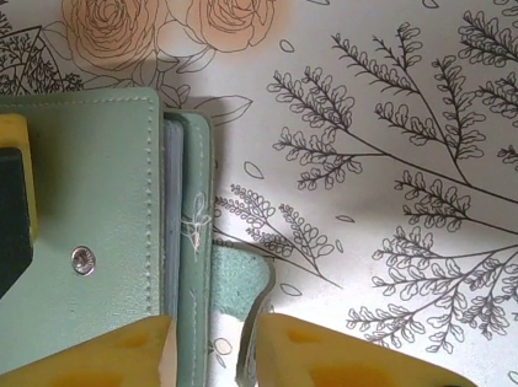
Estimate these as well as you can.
Which side edge of the image is the green card holder at (92, 279) not close to, right or left?
right
Would the floral table cover at (380, 23) be right of centre in a horizontally flipped copy of this image?
no
